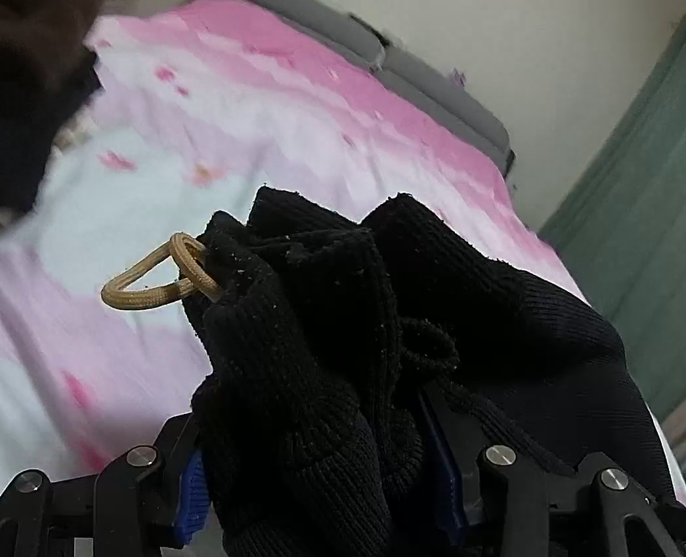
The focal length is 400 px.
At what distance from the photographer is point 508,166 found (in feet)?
7.371

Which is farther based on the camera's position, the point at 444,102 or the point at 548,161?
the point at 548,161

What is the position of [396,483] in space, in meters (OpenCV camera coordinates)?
(0.012, 0.046, 0.082)

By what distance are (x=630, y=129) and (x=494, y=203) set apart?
1653mm

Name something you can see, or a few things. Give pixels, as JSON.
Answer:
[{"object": "pants", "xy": [325, 390]}]

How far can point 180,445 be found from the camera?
79 millimetres

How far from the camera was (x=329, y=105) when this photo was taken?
1.113 metres

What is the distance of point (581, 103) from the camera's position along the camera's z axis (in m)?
2.177

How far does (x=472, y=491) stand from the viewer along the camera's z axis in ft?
0.221

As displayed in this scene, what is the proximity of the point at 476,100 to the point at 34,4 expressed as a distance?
227.5 centimetres

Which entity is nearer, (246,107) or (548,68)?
(246,107)

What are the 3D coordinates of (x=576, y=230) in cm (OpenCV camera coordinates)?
(148.0, -29.9, 223.1)

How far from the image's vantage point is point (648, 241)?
1734 mm

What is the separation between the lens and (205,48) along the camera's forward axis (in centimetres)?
95.7

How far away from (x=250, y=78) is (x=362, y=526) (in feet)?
3.529

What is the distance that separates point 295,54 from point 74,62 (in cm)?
126.3

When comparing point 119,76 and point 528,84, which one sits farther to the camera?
point 528,84

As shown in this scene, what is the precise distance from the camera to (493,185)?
1583 mm
